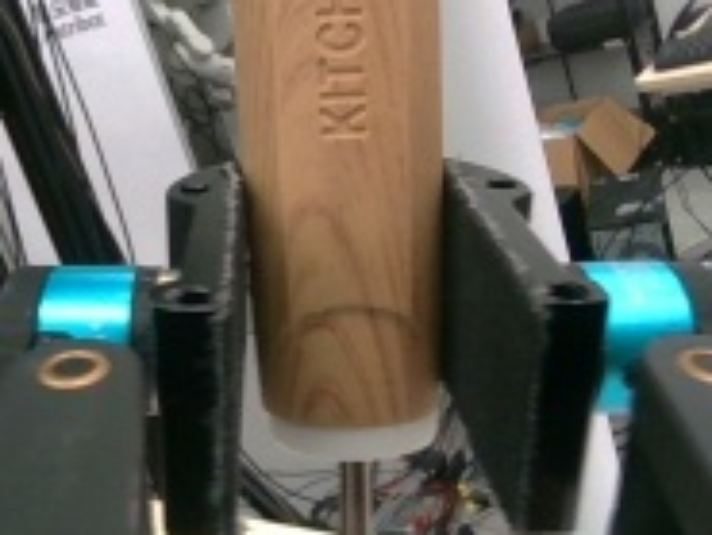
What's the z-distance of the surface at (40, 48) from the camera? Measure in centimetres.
138.2
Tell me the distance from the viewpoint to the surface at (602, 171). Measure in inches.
95.1
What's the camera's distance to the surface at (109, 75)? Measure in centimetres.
236.2
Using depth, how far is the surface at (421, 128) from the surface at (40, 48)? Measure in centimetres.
144.6
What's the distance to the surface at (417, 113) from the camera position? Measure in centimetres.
9.8
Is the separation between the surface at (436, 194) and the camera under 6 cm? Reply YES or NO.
NO.
